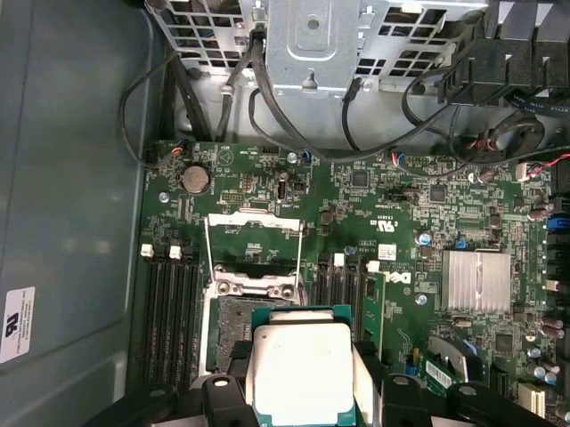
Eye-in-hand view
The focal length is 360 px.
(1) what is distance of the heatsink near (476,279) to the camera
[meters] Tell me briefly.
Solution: Looks like 0.248 m.
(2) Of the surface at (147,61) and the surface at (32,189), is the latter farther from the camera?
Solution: no
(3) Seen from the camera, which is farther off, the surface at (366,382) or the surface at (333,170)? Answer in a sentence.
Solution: The surface at (333,170) is deeper.
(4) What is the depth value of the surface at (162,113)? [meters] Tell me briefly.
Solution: Estimated at 0.284 m.
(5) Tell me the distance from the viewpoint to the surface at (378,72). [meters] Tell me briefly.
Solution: Close to 0.271 m.
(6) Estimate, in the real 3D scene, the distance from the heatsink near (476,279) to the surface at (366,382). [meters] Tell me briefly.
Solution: Roughly 0.163 m in a straight line.
